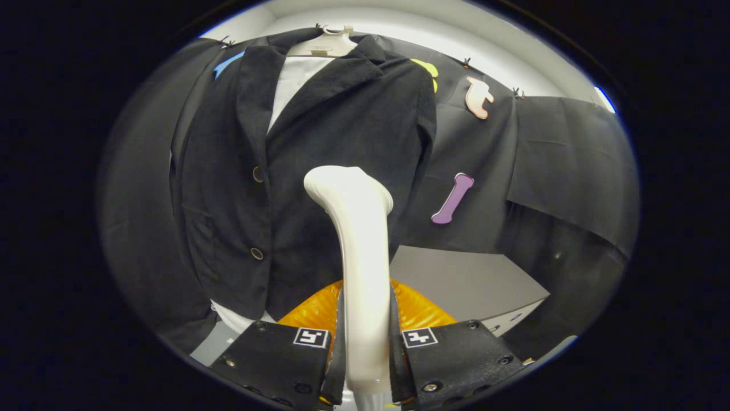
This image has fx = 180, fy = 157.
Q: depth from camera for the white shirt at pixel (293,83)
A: roughly 183 millimeters
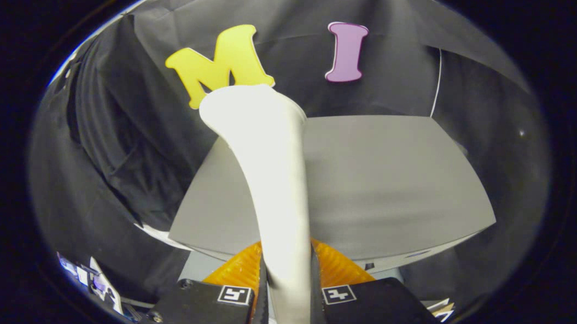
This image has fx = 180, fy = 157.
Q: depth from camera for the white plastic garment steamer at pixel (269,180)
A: roughly 120 millimeters
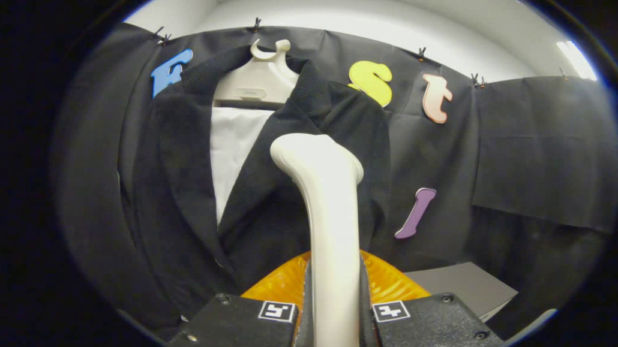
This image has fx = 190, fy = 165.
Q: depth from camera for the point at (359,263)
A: roughly 106 millimeters
